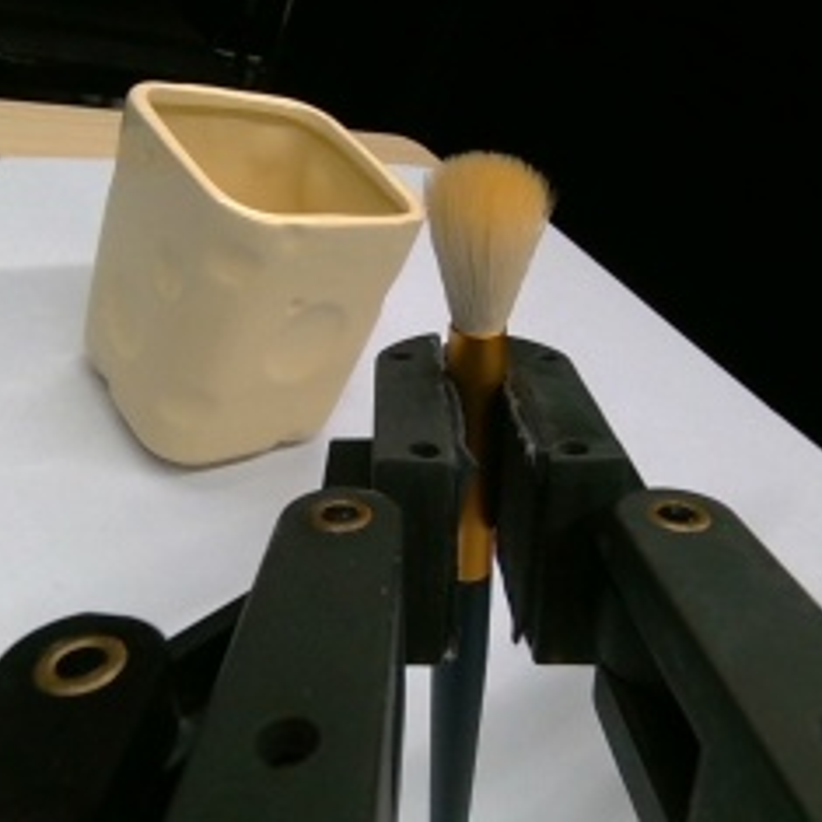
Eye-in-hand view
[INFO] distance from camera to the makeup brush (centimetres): 9.0
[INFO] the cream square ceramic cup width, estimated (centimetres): 9.6
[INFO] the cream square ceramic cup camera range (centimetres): 21.0
